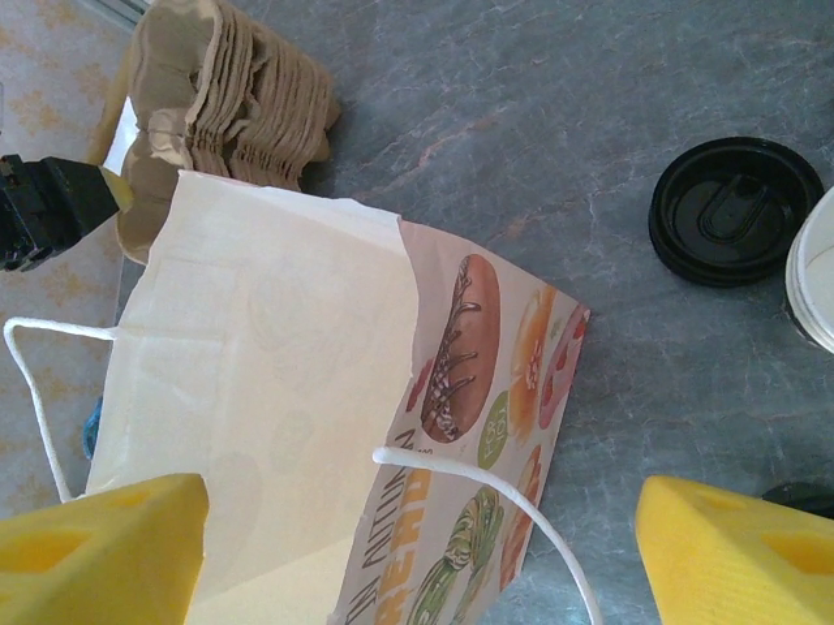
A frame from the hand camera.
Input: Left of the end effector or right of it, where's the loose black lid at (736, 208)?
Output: Right.
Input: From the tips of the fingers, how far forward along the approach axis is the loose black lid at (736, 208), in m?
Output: 0.242 m.
